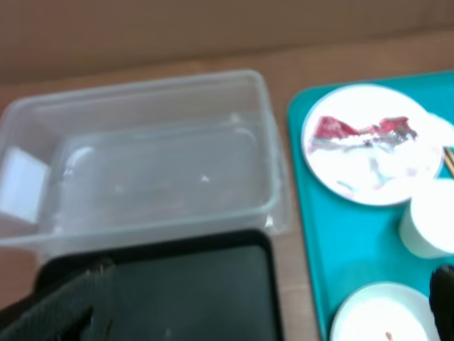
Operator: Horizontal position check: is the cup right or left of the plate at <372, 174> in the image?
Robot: right
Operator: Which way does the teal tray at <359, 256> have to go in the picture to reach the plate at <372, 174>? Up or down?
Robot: up
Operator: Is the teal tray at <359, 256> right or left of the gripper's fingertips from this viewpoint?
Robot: right
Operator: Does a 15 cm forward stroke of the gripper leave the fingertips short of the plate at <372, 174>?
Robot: Yep
